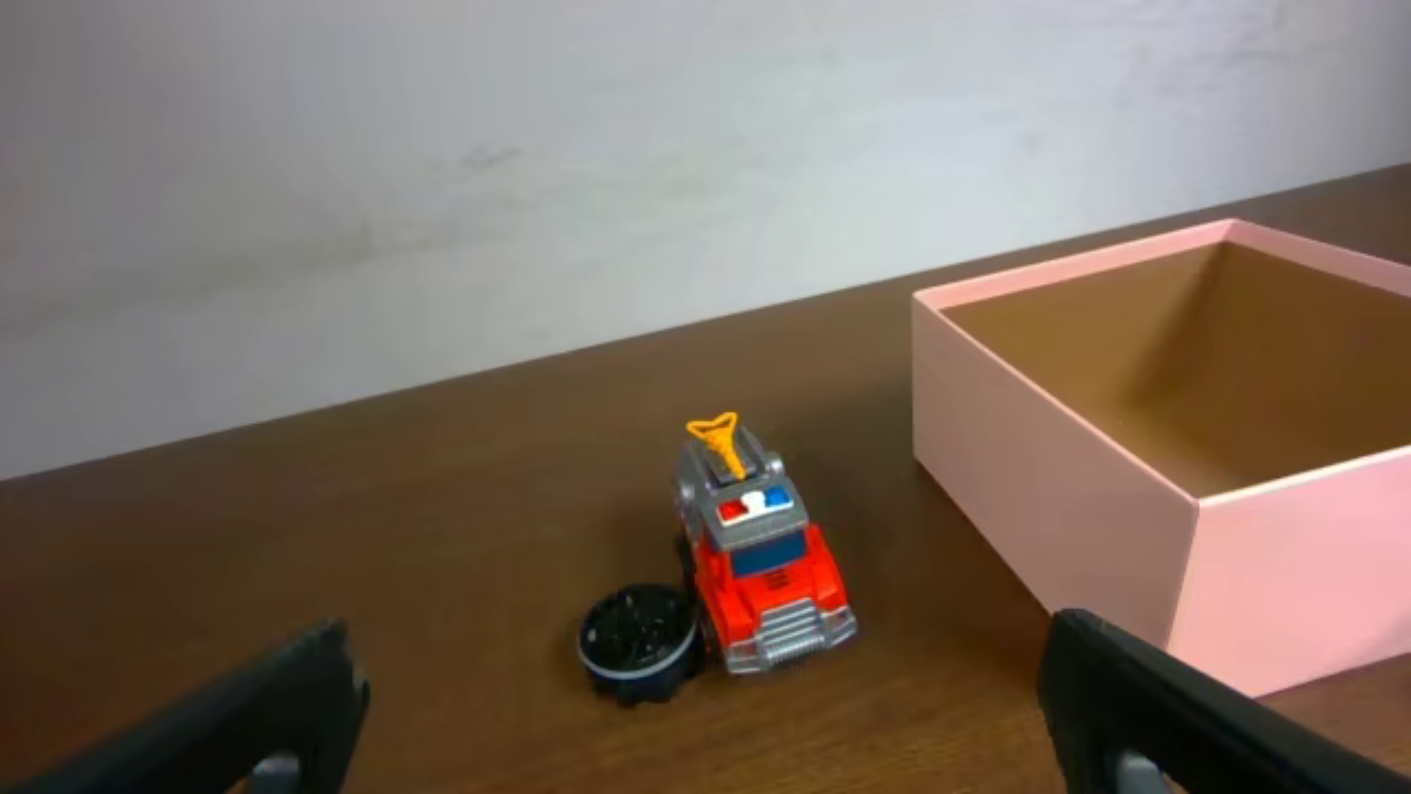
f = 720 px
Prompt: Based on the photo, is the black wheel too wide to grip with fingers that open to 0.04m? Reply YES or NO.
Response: YES

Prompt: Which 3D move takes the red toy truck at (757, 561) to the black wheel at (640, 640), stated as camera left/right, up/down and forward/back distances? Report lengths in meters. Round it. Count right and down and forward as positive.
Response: -0.05, 0.04, 0.02

